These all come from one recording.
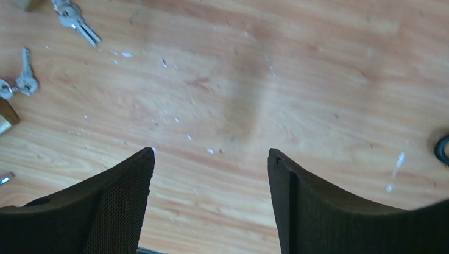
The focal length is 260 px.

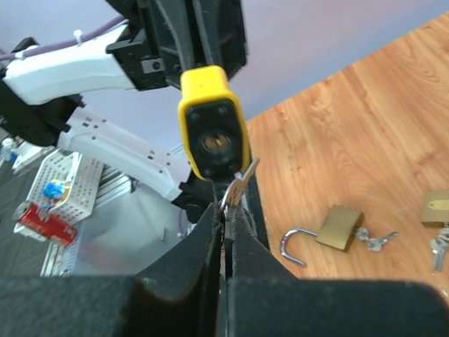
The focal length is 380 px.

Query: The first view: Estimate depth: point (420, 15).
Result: 23.0cm
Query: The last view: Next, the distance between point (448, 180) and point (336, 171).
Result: 17.8cm
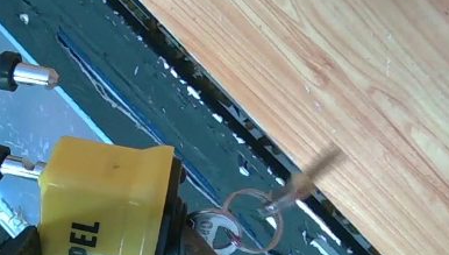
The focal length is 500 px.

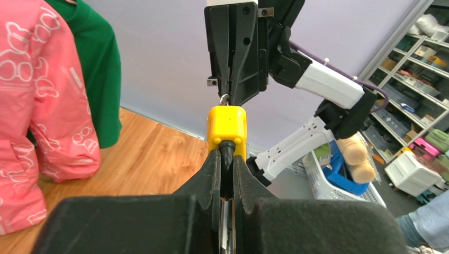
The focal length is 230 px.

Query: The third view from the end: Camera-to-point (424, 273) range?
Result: 46.4cm
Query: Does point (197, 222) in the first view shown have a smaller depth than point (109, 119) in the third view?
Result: Yes
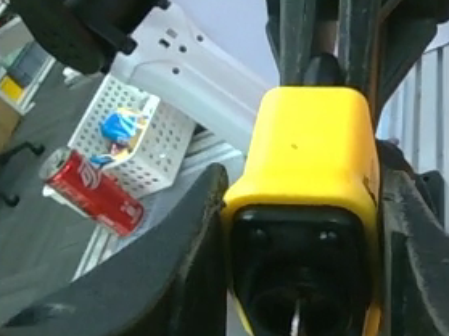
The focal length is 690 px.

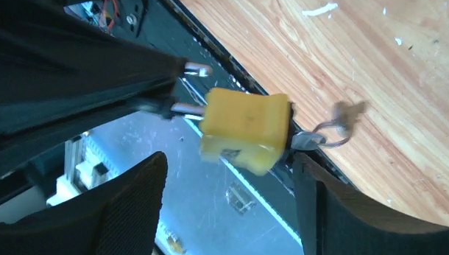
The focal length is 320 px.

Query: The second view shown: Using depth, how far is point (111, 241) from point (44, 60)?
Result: 53.2cm
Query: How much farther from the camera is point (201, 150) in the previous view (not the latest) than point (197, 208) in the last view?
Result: 46.4cm
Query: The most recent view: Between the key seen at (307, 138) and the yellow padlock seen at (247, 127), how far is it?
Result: 3.4cm
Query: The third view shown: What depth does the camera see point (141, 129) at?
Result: 38.9cm
